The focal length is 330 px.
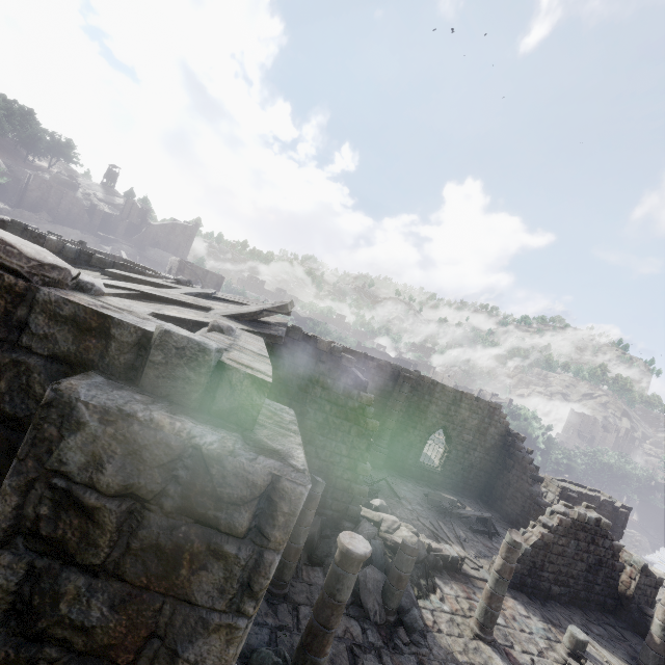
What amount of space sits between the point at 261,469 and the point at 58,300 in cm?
138

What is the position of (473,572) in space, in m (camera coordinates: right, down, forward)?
(5.85, 9.94, 13.80)

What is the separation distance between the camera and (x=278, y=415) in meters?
2.56

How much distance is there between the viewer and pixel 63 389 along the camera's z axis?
4.89 feet

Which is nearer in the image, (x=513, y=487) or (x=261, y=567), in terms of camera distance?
(x=261, y=567)

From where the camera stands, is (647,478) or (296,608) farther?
(647,478)

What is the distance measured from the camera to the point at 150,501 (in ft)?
5.10

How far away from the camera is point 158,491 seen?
1.56 m

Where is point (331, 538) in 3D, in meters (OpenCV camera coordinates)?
(-0.02, 7.46, 12.02)

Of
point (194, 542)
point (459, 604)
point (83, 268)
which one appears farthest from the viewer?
point (459, 604)

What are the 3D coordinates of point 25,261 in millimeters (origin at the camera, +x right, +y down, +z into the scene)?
(-1627, -377, 1762)

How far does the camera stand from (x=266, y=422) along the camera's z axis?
225cm

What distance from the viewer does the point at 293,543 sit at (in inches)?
363

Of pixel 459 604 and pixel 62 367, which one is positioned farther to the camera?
pixel 459 604

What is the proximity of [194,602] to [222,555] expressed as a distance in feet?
0.82

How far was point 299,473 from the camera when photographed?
67.3 inches

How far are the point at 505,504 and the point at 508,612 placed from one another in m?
11.7

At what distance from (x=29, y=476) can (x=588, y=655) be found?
16.8m

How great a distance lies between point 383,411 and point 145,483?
72.0ft

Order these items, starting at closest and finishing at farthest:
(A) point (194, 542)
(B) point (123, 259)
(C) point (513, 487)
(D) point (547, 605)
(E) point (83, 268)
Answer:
(A) point (194, 542), (E) point (83, 268), (D) point (547, 605), (B) point (123, 259), (C) point (513, 487)

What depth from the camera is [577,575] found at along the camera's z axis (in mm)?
14438

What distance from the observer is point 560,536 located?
46.4 ft

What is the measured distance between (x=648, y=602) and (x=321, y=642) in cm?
1810
